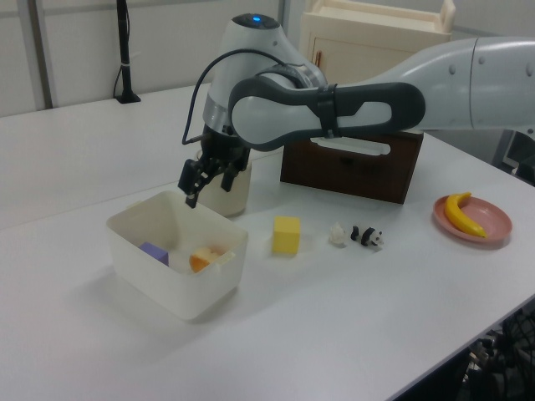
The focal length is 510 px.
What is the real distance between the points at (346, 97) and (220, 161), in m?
0.325
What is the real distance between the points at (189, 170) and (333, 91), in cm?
32.0
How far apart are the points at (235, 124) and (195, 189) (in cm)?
23.3
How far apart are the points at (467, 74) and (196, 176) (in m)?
0.452
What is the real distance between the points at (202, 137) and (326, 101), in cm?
29.1
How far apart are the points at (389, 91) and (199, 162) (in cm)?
37.1
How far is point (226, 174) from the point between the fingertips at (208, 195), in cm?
5.4
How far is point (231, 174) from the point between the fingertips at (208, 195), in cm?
5.9
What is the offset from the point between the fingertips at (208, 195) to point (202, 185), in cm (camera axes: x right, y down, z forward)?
-0.3, -1.8, -6.6
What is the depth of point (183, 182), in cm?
87.3
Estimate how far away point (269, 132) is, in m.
0.665
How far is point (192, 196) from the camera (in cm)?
89.7
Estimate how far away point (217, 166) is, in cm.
87.7
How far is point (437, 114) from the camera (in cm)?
61.2
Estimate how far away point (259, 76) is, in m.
0.690
